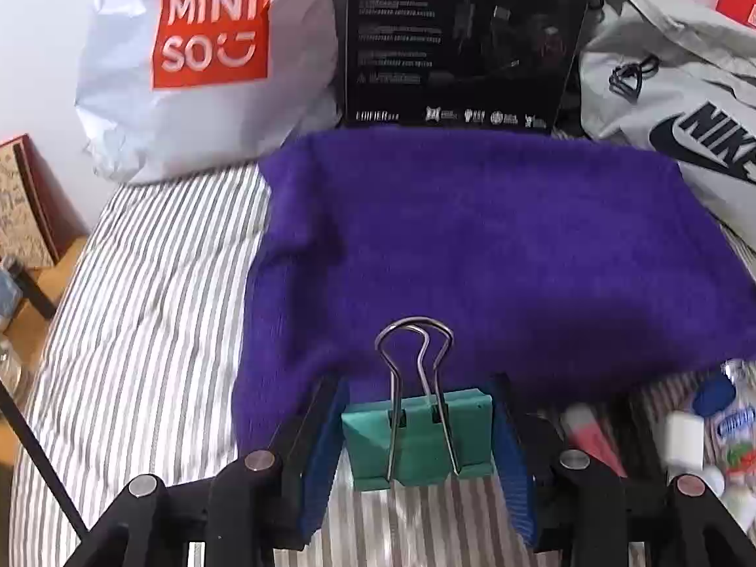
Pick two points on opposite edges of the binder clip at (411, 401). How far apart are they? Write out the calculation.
Real span ≈ 3.8 cm
Opposite edges: (346, 409), (485, 393)
Span in the image = √((485 - 346)² + (409 - 393)²) = 140 px
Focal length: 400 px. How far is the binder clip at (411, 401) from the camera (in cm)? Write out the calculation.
Depth = focal length · real span / span in the image = 400 · 3.8 / 140 = 10.9 cm
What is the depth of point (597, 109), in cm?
35.2
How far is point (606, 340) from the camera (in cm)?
22.6
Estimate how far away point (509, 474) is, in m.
0.084
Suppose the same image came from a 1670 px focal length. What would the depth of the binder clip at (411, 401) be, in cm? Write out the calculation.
Depth = focal length · real span / span in the image = 1670 · 3.8 / 140 = 45.3 cm
